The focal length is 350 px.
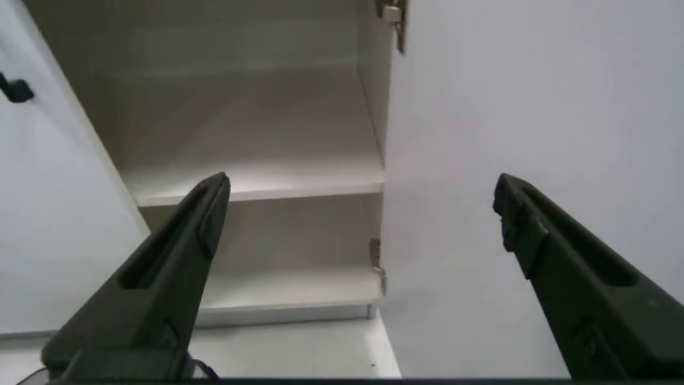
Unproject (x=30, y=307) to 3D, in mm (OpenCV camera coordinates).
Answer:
(-571, 211, 641)

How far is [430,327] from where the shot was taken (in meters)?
0.400

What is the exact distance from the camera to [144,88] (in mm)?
710

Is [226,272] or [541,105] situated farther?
[226,272]

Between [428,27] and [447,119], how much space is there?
0.262ft

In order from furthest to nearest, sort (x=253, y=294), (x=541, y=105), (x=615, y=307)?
(x=253, y=294) → (x=541, y=105) → (x=615, y=307)

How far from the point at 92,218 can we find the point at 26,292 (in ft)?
0.891

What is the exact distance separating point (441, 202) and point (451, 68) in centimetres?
11.6

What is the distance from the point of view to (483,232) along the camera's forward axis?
0.816 feet

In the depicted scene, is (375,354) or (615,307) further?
(375,354)

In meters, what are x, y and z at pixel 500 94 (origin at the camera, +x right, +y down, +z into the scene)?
(0.096, -0.059, 0.205)

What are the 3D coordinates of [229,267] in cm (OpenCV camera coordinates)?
(-22.6, 15.4, 71.9)

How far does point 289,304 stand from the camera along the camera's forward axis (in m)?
0.658

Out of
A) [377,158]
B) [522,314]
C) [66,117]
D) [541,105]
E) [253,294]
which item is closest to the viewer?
[541,105]

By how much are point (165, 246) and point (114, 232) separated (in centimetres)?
50.2

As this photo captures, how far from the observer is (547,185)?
176 millimetres

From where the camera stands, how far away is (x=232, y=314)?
74.4cm

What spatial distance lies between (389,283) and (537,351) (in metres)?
0.360

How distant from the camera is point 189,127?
619 mm

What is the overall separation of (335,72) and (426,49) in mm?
491

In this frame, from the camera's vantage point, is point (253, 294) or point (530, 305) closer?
point (530, 305)

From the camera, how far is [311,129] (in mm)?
593

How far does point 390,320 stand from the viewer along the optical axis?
1.944 feet
